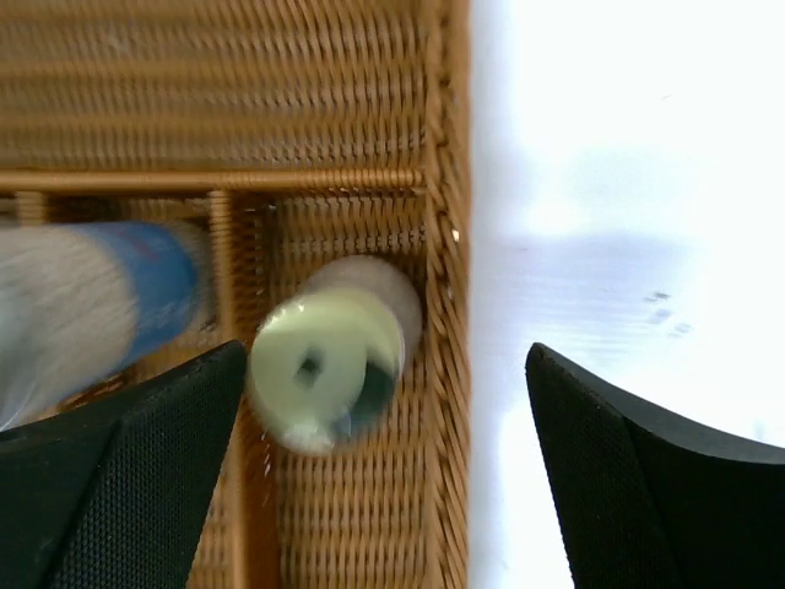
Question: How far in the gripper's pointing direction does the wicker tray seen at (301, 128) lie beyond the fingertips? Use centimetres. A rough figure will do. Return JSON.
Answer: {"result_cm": 14}

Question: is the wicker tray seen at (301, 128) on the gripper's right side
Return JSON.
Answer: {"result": false}

